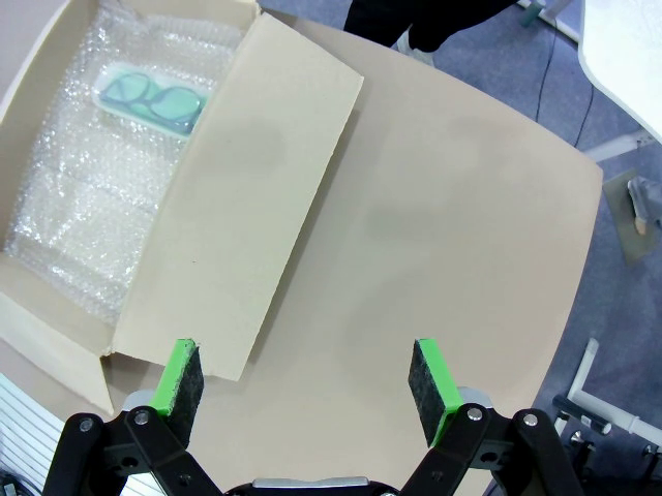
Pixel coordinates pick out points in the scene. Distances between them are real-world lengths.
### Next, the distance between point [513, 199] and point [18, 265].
Straight line: 60.8 cm.

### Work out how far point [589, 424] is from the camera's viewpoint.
Roughly 102.3 cm from the viewpoint.

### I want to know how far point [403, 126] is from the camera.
Roughly 39.8 cm from the viewpoint.

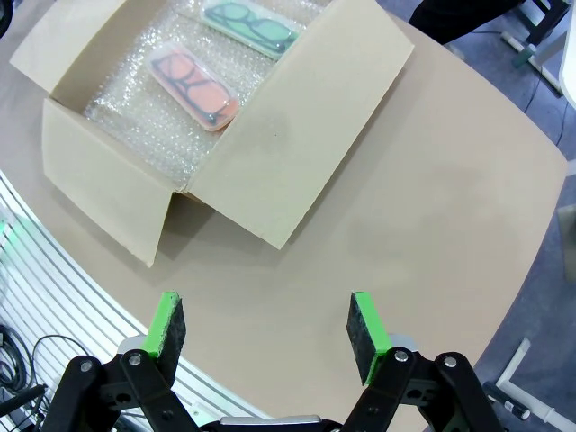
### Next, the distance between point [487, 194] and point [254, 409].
Straight line: 53.8 cm.

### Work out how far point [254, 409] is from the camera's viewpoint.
Roughly 53.5 cm from the viewpoint.

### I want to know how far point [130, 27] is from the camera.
Roughly 39.1 cm from the viewpoint.

